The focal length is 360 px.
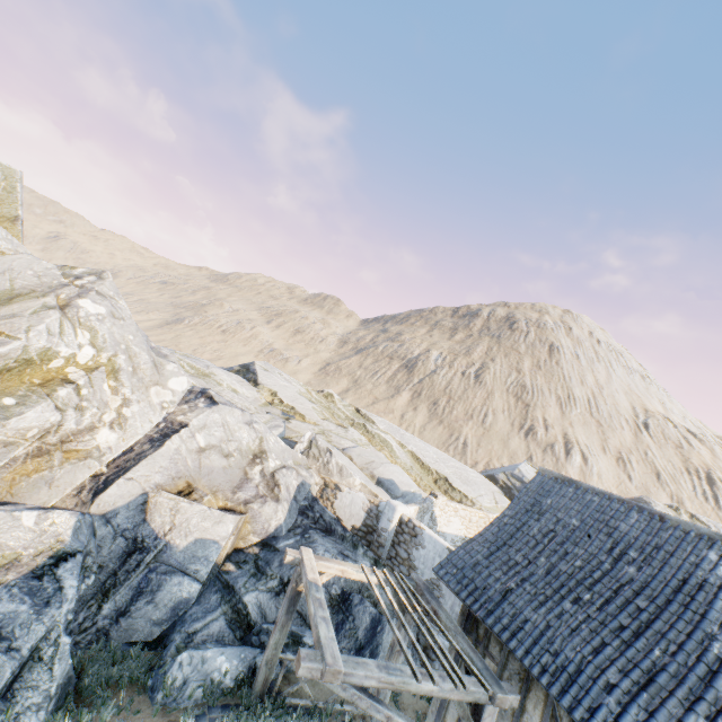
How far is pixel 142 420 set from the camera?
33.6 feet

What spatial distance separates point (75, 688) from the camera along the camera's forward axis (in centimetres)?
639

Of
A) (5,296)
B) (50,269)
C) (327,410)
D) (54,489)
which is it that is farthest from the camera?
(327,410)

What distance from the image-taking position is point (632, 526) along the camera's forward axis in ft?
23.5

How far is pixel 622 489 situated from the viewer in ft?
169

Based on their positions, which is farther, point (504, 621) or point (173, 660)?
point (173, 660)

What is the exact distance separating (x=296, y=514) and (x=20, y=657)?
7516 millimetres

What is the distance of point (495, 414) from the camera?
62.0 meters

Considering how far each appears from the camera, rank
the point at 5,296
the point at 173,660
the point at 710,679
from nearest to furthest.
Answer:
the point at 710,679 → the point at 173,660 → the point at 5,296

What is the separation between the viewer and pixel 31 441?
8.31m

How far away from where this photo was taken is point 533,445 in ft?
184

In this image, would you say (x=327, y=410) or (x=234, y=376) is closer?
(x=234, y=376)

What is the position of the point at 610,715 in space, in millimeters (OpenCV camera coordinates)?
(3450, 4899, 4984)

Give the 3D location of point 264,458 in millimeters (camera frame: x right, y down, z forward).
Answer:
(-3484, 3525, 13039)

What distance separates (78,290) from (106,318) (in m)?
1.17

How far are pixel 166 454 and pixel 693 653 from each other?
11.9 metres

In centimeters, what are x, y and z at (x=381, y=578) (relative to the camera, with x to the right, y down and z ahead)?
(46, 481, 799)

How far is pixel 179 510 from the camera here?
32.2 feet

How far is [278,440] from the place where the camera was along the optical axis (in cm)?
1430

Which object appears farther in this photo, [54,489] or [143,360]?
[143,360]

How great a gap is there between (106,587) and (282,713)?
4807 mm

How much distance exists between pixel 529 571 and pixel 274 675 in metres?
6.10

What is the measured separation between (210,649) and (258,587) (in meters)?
1.80
